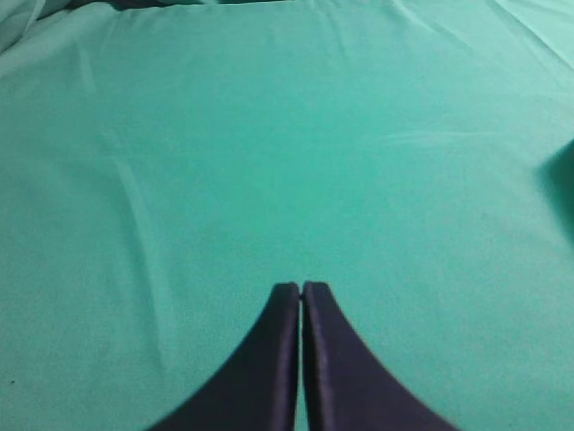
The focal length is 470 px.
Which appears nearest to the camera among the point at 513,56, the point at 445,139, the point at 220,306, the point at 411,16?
the point at 220,306

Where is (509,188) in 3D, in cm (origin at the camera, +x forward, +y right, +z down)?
(33.5, 15.7, -1.9)

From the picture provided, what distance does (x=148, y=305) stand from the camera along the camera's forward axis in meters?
0.29

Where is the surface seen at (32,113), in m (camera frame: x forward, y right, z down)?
(0.441, -0.234, -0.094)

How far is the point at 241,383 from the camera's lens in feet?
0.25

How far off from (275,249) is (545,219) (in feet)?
0.58

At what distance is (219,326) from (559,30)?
0.48 m

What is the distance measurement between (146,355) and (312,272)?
105 millimetres

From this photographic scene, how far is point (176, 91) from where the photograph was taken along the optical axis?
1.524 feet

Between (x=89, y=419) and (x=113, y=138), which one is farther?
(x=113, y=138)

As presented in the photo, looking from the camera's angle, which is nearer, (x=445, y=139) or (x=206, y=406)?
(x=206, y=406)

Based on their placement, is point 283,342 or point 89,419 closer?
point 283,342

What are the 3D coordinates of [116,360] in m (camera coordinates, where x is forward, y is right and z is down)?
(0.263, -0.092, 0.078)

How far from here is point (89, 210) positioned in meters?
0.35

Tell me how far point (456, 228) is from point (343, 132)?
13.0 centimetres

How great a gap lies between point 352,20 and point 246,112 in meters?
0.21

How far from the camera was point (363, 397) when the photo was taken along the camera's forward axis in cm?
7.1

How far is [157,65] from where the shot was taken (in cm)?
50.1

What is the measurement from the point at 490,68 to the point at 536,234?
0.727 feet

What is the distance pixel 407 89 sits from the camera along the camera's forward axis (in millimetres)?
436

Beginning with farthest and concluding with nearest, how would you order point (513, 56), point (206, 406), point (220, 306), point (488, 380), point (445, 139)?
point (513, 56)
point (445, 139)
point (220, 306)
point (488, 380)
point (206, 406)

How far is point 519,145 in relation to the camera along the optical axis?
1.210 ft

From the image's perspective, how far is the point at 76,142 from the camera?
408mm
